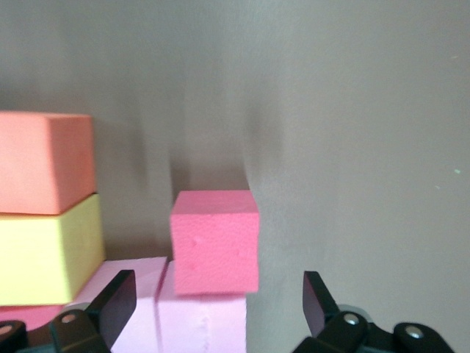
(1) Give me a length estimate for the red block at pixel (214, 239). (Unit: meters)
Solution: about 0.080 m
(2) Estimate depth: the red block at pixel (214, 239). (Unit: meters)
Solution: about 0.183 m
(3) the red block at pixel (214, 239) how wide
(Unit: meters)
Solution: about 0.055 m
